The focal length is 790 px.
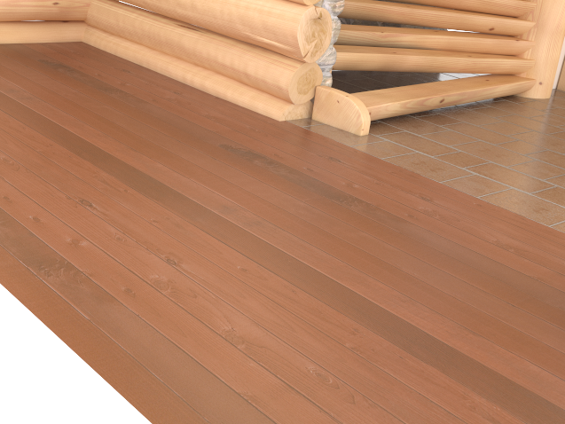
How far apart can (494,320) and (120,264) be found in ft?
5.60

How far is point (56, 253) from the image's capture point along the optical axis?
3.59 meters

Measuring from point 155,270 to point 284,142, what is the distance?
237 centimetres

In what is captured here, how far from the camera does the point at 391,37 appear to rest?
7.51 meters

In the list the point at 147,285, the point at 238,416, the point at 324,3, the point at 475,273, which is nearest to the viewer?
the point at 238,416

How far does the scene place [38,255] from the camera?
3.55 metres

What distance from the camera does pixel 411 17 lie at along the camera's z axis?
789 cm

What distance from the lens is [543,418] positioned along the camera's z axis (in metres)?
2.84

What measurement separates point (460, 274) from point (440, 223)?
69cm

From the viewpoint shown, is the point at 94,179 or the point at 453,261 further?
the point at 94,179

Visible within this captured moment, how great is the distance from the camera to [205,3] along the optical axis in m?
6.70

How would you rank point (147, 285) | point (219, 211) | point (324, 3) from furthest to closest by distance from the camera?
point (324, 3), point (219, 211), point (147, 285)

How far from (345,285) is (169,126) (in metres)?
2.54

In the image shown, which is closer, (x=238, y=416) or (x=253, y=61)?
(x=238, y=416)

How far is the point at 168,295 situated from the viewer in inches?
132

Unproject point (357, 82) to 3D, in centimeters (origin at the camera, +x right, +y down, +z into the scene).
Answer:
(75, -130, 802)

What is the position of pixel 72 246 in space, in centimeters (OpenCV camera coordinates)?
(-99, 16, 368)

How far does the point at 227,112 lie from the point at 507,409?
397 centimetres

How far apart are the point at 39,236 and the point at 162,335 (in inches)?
41.4

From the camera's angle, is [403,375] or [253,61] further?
[253,61]

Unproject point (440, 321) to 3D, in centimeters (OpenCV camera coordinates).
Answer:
(69, 48, 344)

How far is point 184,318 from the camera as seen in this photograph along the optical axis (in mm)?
3190

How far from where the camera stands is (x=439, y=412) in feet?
9.16
